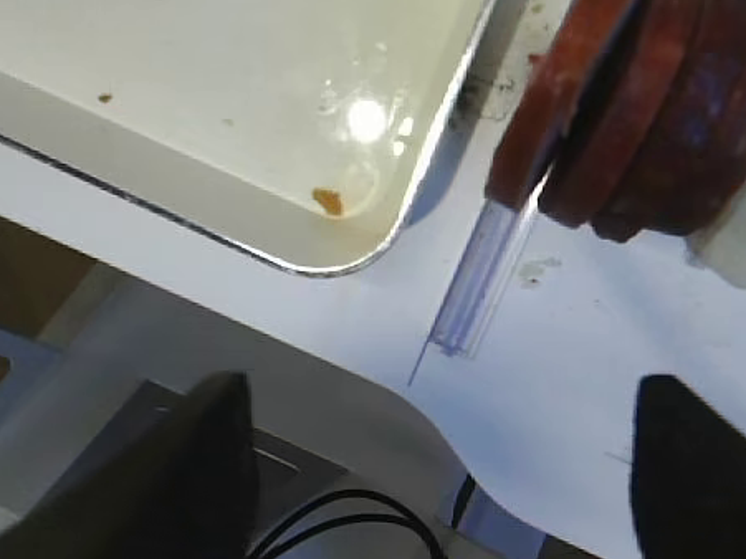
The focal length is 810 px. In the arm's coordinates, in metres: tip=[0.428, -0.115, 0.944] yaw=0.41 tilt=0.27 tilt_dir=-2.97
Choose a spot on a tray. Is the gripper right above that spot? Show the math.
Tray: pixel (243, 71)
Where the gripper would land: (551, 196)
Gap right in the picture ≈ -0.093 m
Gap up in the picture ≈ 0.032 m
Picture right, in the arm's axes = (cos(yaw), sin(yaw)) = (cos(0.41), sin(0.41)) = (0.917, 0.399)
Picture up, in the arm's axes = (-sin(yaw), cos(yaw)) = (-0.399, 0.917)
Move = gap right * picture right + gap up * picture up = -0.093 * (0.917, 0.399) + 0.032 * (-0.399, 0.917) = (-0.098, -0.008) m
Goal = tip + move = (0.428, -0.115) + (-0.098, -0.008) = (0.330, -0.123) m
Distance to move = sqrt((-0.098)^2 + (-0.008)^2) = 0.098 m
Lined up (within 0.02 m)? 0.098 >= 0.02, so no
